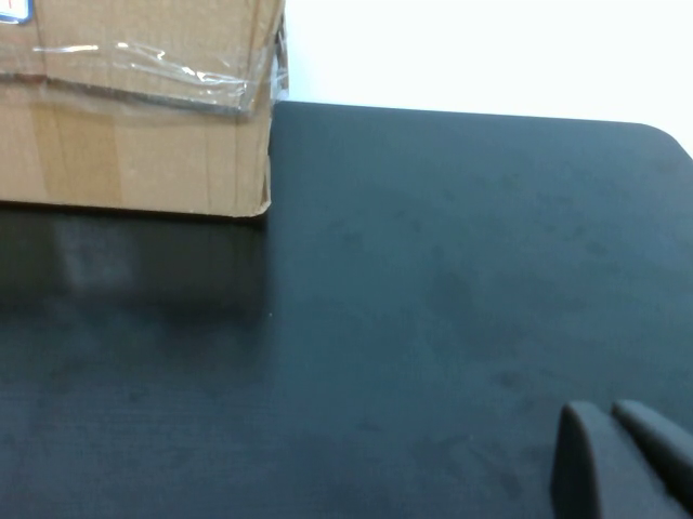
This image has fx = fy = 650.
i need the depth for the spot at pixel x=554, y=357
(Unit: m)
0.384 metres

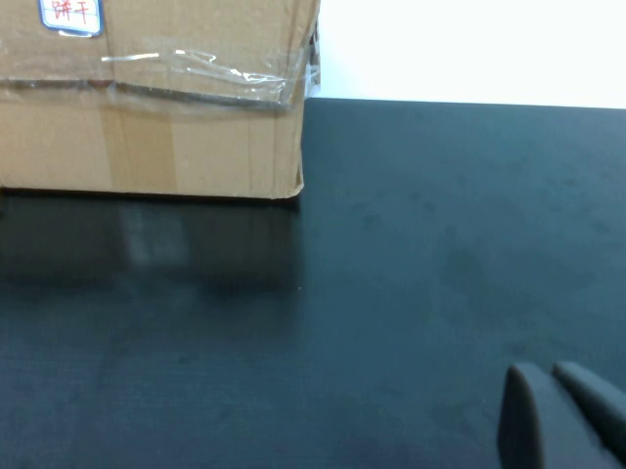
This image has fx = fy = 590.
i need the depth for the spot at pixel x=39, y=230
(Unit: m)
0.416 metres

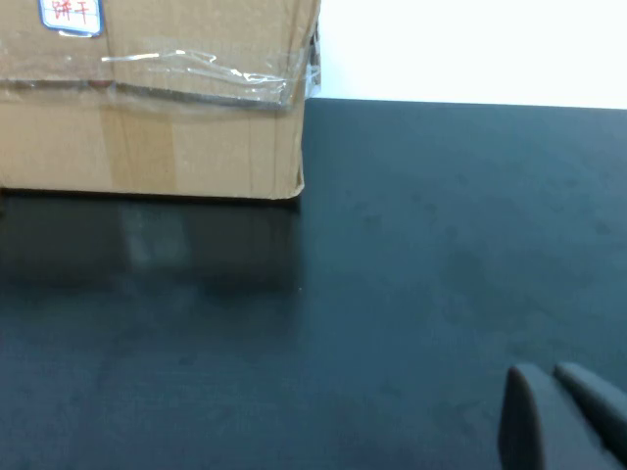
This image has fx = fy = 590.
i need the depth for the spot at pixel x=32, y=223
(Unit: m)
0.420 metres

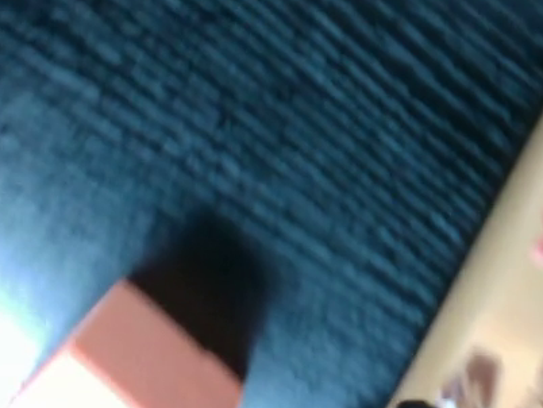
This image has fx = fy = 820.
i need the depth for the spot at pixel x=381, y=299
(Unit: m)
0.173 metres

